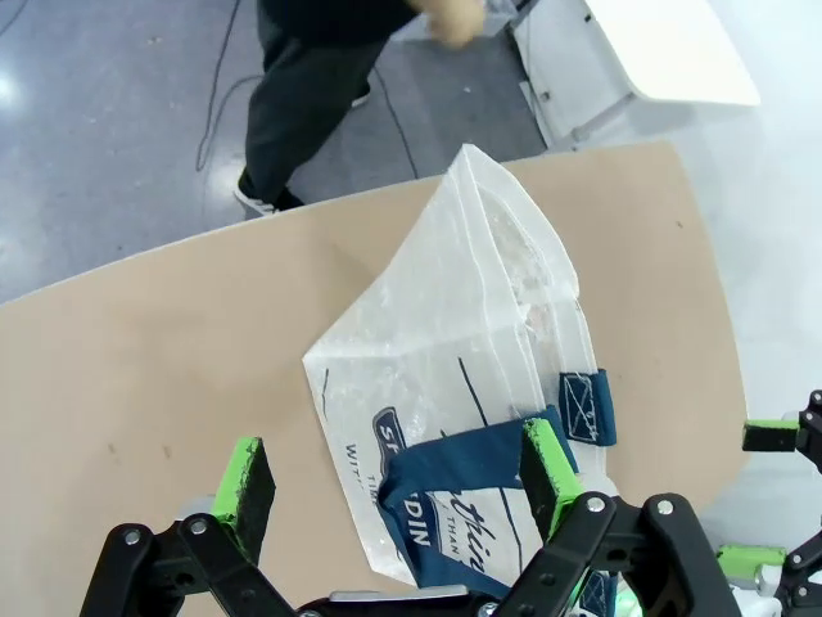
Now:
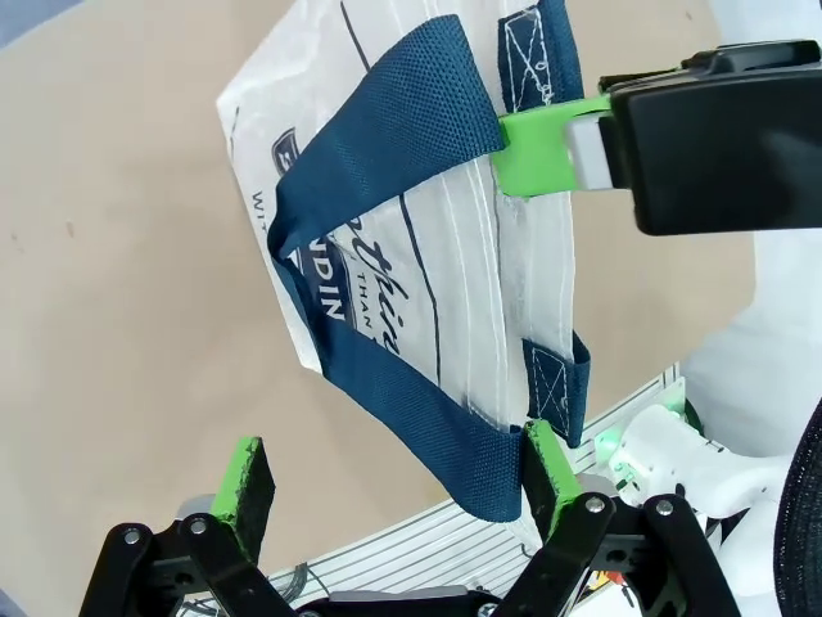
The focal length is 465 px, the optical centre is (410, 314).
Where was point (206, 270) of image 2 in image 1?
[291, 494]
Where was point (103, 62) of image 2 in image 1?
[194, 304]
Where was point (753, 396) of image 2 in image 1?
[765, 530]
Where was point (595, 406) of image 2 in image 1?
hidden
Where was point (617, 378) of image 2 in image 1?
hidden
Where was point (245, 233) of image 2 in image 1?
[325, 465]
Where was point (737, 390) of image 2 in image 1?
[750, 528]
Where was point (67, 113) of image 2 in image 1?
[162, 347]
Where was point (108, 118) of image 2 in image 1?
[202, 358]
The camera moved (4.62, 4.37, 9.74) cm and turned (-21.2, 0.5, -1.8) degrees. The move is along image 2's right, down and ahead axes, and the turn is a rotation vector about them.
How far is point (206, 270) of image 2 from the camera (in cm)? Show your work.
Same point in image 1: (291, 494)
Lens distortion: too large to triangulate
Estimated depth ≈ 35.8 cm
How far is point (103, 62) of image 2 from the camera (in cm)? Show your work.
Same point in image 1: (194, 304)
Lens distortion: too large to triangulate
Estimated depth ≈ 28.5 cm
